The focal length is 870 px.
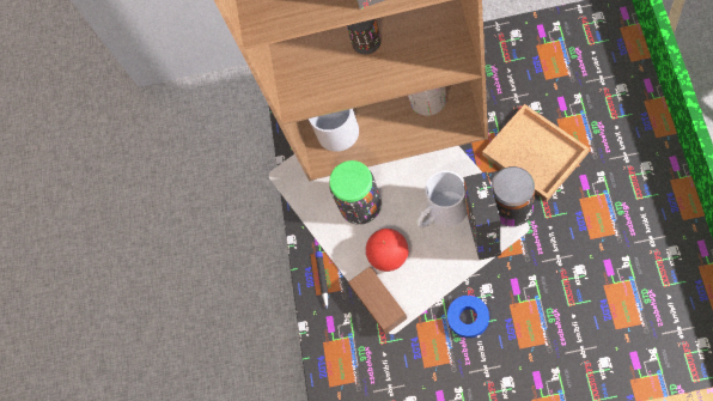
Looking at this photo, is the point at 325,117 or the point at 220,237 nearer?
the point at 325,117

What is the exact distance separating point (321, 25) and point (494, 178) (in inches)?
17.22

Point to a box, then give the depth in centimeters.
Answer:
(482,216), 138.4 centimeters

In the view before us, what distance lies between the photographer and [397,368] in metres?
1.496

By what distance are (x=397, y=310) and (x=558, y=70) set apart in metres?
0.570

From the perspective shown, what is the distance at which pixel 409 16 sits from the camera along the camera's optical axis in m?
1.478

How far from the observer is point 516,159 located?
160.3cm

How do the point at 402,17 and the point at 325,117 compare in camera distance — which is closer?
the point at 402,17

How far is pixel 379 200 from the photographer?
1.582m

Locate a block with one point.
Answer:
[377,301]

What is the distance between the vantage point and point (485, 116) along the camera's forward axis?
154.4 centimetres

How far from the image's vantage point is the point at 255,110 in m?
2.642

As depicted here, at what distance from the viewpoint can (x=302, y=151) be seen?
160.8cm

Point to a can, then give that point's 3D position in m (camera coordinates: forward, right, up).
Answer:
[513, 195], at (1.461, 0.266, 0.008)

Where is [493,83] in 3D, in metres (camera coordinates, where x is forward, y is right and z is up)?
(1.674, 0.265, 0.227)

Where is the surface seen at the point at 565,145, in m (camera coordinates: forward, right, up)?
(1.598, 0.388, 0.102)

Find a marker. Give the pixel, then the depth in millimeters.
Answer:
[322, 277], 1567 millimeters

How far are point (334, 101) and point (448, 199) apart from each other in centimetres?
30.2

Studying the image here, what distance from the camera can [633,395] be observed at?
55.72 inches

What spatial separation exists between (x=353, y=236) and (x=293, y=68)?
32.9 centimetres
